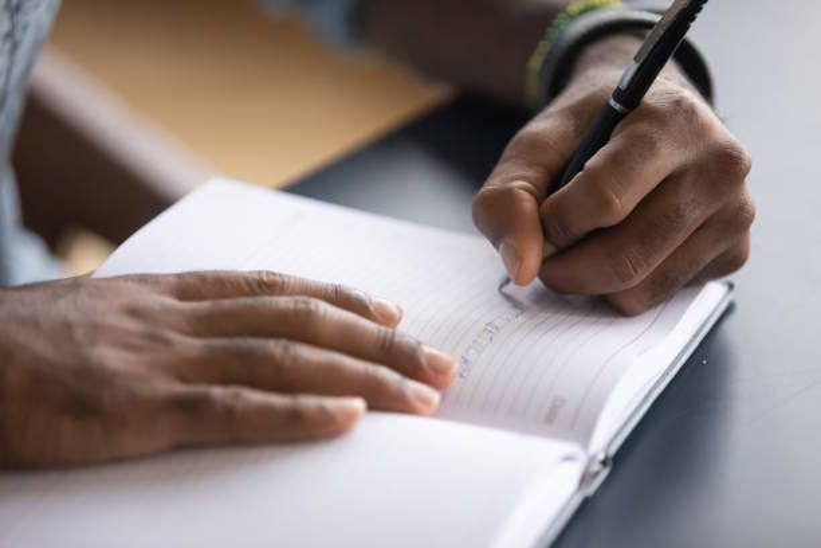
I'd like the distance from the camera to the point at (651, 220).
Approximately 42.2 centimetres.
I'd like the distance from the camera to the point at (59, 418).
Approximately 37.9 centimetres.
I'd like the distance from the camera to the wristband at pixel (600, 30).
Approximately 52.7 centimetres.
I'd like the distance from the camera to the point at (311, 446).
Approximately 37.4 centimetres.
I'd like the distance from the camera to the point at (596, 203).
Approximately 41.0 centimetres.
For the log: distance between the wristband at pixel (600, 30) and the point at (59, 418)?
Approximately 26.8 centimetres.
